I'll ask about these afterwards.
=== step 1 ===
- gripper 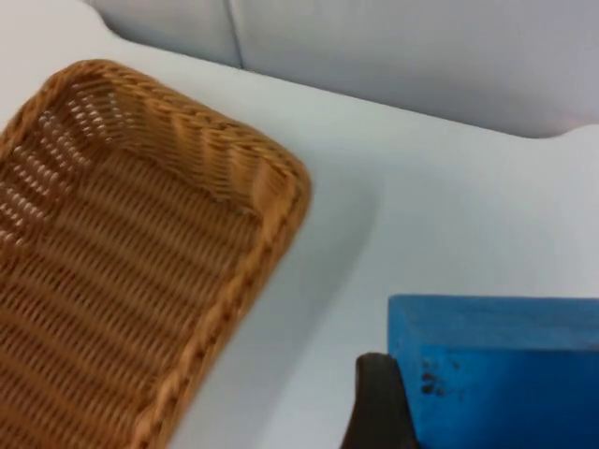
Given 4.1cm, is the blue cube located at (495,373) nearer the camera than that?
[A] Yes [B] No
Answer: [B] No
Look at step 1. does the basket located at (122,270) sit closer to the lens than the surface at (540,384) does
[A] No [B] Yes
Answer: [A] No
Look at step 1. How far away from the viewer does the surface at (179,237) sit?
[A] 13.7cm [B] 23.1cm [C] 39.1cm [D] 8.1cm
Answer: [C] 39.1cm
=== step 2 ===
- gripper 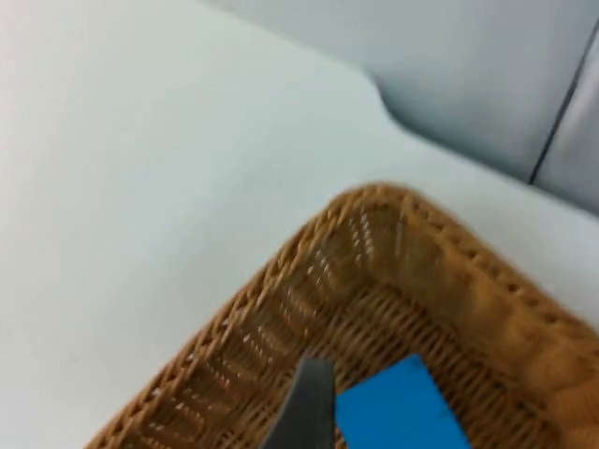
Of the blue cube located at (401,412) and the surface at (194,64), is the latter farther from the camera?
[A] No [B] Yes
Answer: [B] Yes
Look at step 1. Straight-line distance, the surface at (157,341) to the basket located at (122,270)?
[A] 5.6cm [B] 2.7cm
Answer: [A] 5.6cm
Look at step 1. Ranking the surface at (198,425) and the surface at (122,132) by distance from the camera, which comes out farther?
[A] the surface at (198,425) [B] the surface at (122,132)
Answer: [B] the surface at (122,132)
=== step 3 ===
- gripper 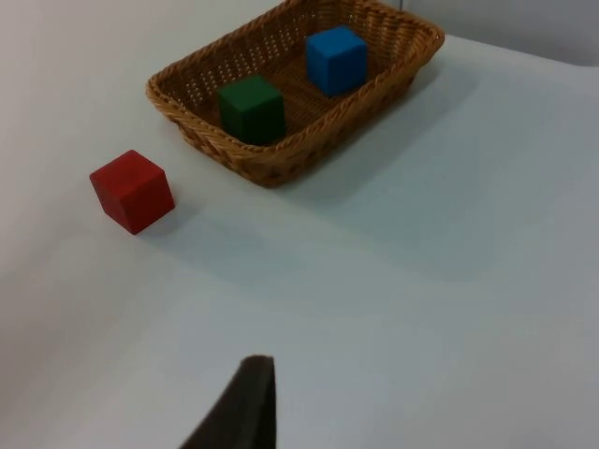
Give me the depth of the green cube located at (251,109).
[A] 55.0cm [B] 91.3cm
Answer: [A] 55.0cm
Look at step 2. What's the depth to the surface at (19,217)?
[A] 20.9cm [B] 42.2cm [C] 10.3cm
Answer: [B] 42.2cm
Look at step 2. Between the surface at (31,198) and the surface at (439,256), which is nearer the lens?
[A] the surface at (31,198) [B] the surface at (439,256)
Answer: [B] the surface at (439,256)
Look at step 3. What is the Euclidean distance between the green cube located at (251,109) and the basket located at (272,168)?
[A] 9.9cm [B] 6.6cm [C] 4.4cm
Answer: [B] 6.6cm
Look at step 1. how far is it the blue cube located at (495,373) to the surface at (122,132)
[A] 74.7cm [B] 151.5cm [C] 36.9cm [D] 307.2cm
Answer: [C] 36.9cm
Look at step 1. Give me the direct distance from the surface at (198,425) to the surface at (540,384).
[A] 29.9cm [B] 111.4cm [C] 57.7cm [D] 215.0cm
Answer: [A] 29.9cm
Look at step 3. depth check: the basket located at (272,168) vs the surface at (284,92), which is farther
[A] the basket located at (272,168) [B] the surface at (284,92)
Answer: [B] the surface at (284,92)
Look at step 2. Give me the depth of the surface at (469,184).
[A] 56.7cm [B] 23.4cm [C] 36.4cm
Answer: [C] 36.4cm
